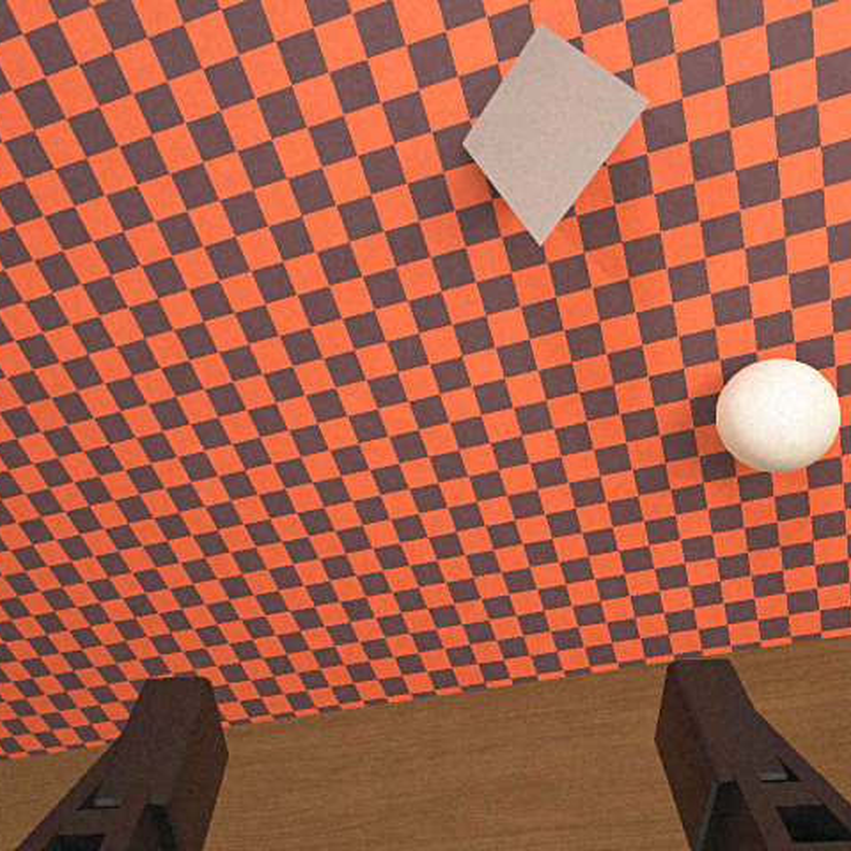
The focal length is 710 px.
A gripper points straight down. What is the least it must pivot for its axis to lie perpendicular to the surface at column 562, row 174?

About 64°.

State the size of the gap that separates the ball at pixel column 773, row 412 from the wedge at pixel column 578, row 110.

About 15.3 cm.

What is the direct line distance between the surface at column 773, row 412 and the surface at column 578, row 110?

About 19.2 cm.

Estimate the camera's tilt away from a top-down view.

About 29°.

